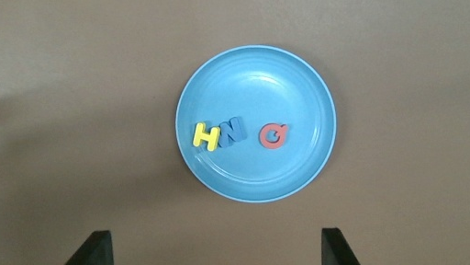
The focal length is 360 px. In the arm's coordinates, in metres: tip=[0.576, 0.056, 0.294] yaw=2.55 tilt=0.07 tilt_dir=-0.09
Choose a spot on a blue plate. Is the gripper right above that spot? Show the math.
Blue plate: pixel (307, 175)
Going straight down, the gripper lands at: (246, 116)
Error right in the image ≈ 0.078 m
Error up in the image ≈ -0.074 m
Image right, in the arm's axes = (cos(yaw), sin(yaw)) = (cos(2.55), sin(2.55)) = (-0.830, 0.558)
Image up, in the arm's axes = (-sin(yaw), cos(yaw)) = (-0.558, -0.830)
Move = error right · image right + error up · image up = 0.078 · (-0.830, 0.558) + (-0.074) · (-0.558, -0.830) = (-0.023, 0.105) m
Goal = tip + move = (0.576, 0.056) + (-0.023, 0.105) = (0.553, 0.161) m
Length of the move = √((-0.023)² + 0.105²) = 0.107 m
Lined up (within 0.02 m)? 0.107 ≥ 0.02, so no
